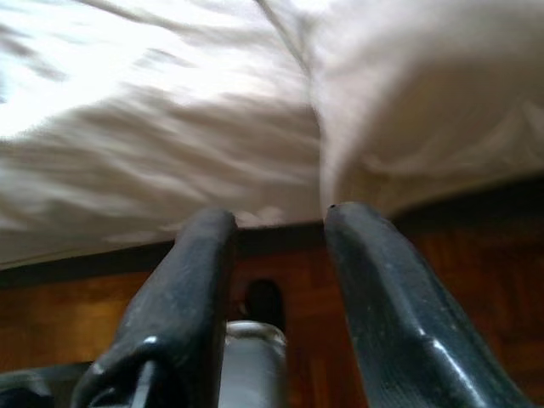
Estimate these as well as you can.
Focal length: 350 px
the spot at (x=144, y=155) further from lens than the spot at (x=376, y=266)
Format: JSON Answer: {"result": true}
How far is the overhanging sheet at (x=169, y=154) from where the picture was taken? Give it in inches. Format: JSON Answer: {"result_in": 10}
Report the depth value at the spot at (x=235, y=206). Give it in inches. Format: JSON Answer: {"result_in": 12}
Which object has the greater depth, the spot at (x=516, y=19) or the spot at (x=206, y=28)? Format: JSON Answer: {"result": "spot at (x=206, y=28)"}
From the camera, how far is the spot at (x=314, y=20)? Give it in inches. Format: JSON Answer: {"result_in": 8}
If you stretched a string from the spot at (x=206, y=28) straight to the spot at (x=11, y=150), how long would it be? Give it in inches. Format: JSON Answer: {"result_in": 7}
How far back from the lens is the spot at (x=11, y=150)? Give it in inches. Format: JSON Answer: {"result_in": 10}
